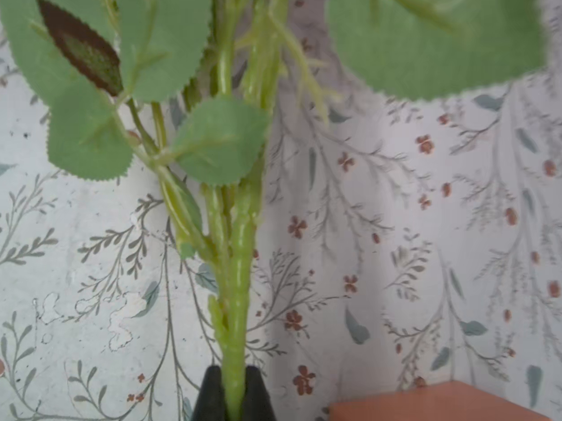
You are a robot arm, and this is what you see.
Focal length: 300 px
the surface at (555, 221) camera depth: 32.8 centimeters
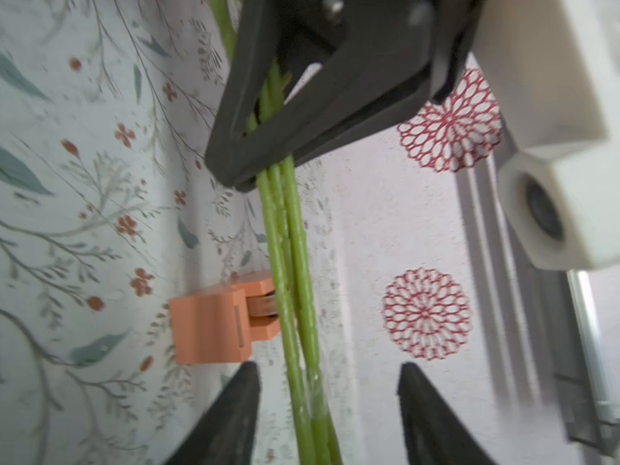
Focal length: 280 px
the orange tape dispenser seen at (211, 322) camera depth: 19.5 centimeters
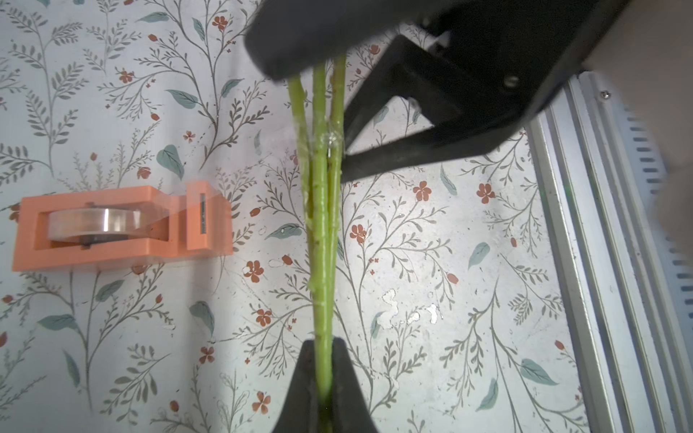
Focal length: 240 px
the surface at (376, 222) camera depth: 22.0 centimeters
